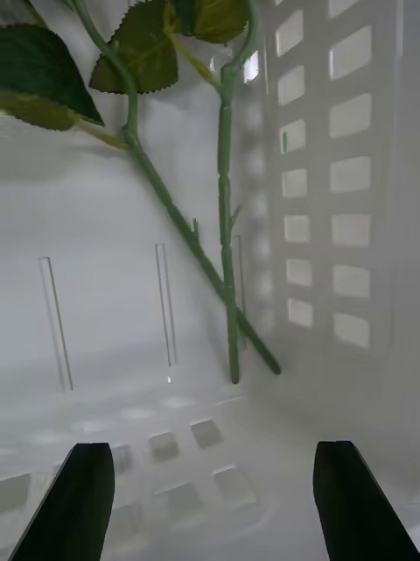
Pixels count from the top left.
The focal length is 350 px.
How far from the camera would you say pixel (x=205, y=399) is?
21.8cm

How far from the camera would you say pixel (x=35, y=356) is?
17.9cm

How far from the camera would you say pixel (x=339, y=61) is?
15.3cm

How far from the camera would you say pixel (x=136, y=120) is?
17.6cm

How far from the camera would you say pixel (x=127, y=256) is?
18.7cm

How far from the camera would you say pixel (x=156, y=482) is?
16.8cm

